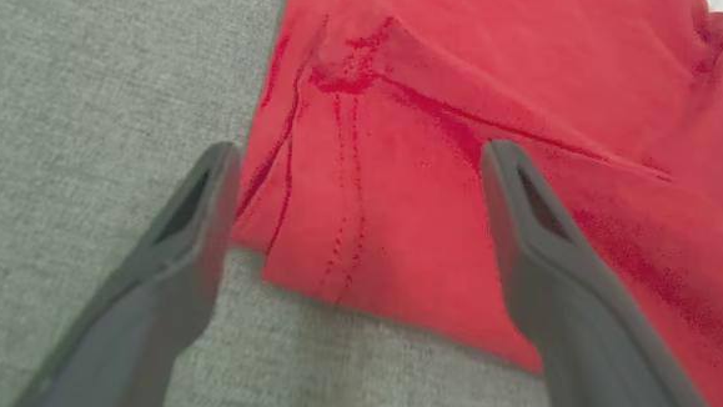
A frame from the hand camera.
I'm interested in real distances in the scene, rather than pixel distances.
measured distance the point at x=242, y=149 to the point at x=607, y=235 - 10.0 centimetres
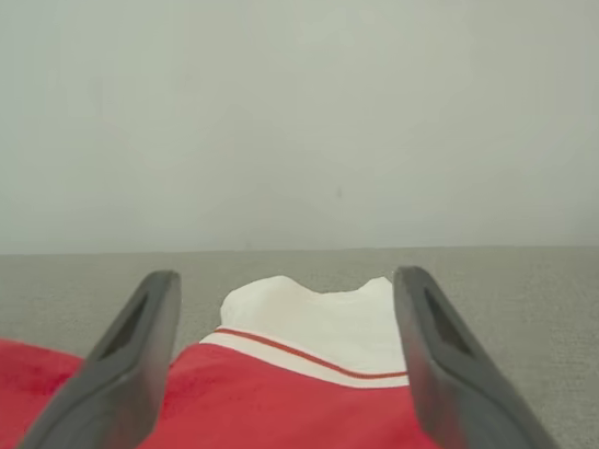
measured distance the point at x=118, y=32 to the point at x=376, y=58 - 28.4 centimetres
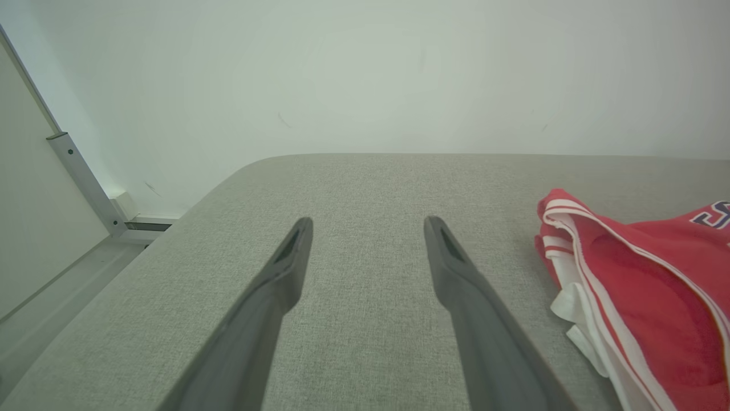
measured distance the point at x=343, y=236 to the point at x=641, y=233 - 25.5 centimetres
